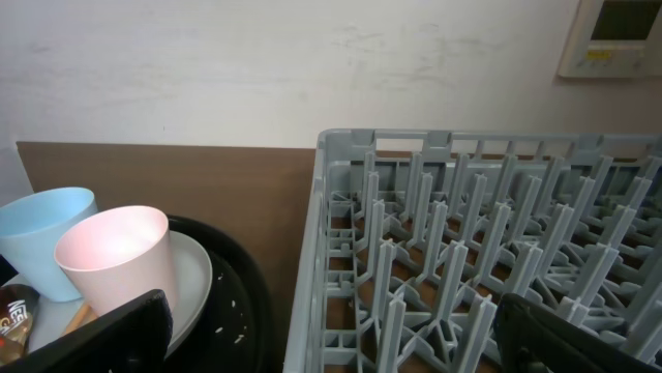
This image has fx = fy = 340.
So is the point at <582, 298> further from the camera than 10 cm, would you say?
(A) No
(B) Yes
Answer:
B
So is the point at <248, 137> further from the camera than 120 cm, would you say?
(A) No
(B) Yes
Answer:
A
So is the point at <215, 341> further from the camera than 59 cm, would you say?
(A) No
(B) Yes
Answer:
A
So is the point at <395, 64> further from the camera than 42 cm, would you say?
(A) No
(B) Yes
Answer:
B
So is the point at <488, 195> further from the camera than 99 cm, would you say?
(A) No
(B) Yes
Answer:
A
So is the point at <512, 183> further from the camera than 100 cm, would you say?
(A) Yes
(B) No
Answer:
B
